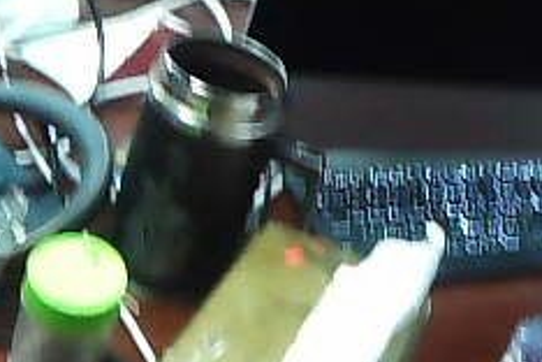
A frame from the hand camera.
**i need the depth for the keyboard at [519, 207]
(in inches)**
From the viewpoint of this photo, the keyboard at [519, 207] is 34.4 in away.

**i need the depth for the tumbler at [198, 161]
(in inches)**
From the viewpoint of this photo, the tumbler at [198, 161] is 23.7 in away.

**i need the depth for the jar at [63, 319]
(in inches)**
From the viewpoint of this photo, the jar at [63, 319] is 20.6 in away.

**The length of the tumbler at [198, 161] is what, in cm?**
The maximum extent of the tumbler at [198, 161] is roughly 16.2 cm.

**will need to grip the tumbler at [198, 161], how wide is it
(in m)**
The estimated width of the tumbler at [198, 161] is 0.080 m.

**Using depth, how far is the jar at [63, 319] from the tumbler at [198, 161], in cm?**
The Euclidean distance from the jar at [63, 319] to the tumbler at [198, 161] measures 12.5 cm.

